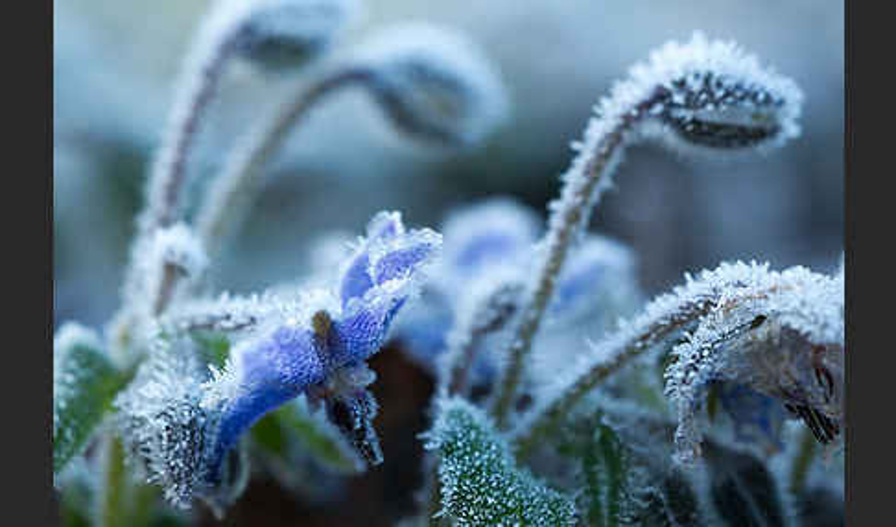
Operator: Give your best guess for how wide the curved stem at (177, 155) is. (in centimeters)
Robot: The estimated width of the curved stem at (177, 155) is 0.3 centimetres.
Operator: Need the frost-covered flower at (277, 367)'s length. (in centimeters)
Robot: The span of the frost-covered flower at (277, 367) along its longest direction is 2.9 centimetres.
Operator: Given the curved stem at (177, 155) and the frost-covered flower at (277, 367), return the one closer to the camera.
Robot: Between the curved stem at (177, 155) and the frost-covered flower at (277, 367), the lens is nearest to the frost-covered flower.
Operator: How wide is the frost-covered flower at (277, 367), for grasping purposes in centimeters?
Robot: The frost-covered flower at (277, 367) is roughly 1.7 centimetres across.
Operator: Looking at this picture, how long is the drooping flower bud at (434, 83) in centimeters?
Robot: The real-world length of the drooping flower bud at (434, 83) comes to approximately 1.7 centimetres.
